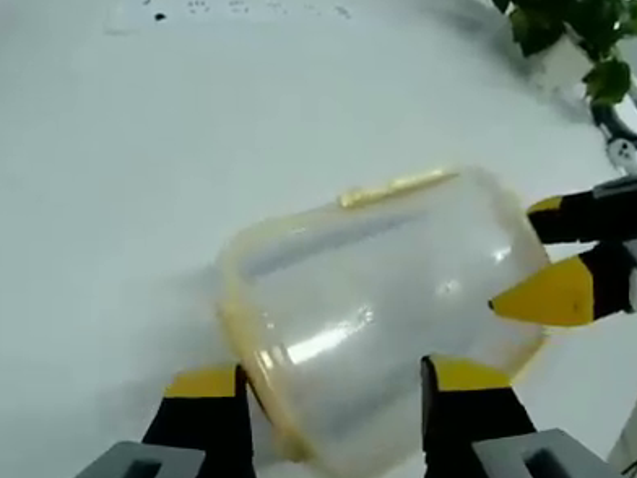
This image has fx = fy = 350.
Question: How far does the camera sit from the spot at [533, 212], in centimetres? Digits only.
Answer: 19.5

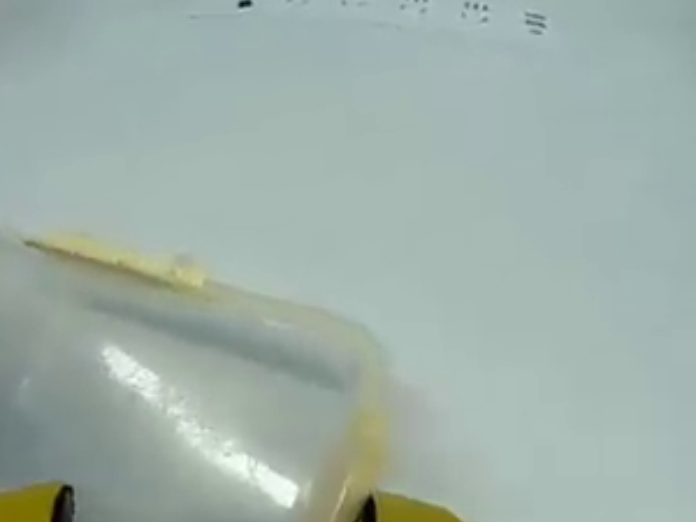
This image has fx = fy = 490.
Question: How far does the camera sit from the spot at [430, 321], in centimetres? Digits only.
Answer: 20.3

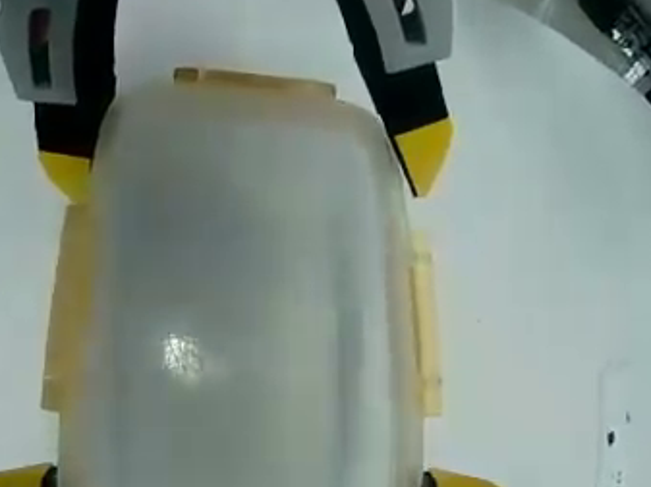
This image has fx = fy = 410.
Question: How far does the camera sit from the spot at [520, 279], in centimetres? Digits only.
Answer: 25.0

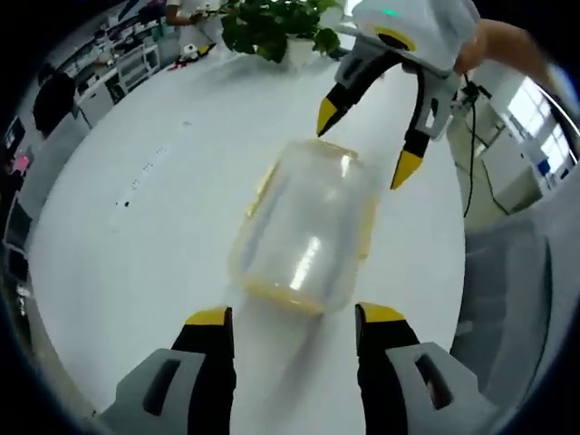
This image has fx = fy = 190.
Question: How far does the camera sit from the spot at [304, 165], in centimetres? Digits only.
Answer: 29.2

